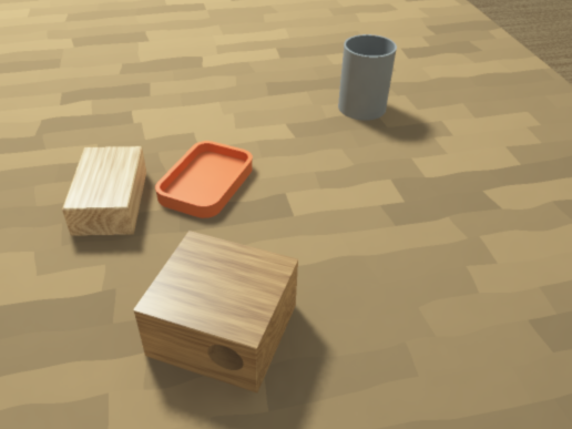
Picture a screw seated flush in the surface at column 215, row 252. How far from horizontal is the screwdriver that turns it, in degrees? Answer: 90°
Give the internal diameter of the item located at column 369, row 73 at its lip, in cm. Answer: 4.3 cm
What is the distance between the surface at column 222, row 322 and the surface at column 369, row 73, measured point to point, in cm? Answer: 29.4 cm
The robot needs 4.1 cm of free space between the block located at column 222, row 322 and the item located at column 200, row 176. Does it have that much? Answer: yes
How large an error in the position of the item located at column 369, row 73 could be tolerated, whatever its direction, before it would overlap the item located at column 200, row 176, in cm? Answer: 11.7 cm
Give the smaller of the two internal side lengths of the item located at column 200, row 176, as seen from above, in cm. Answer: 4.7 cm
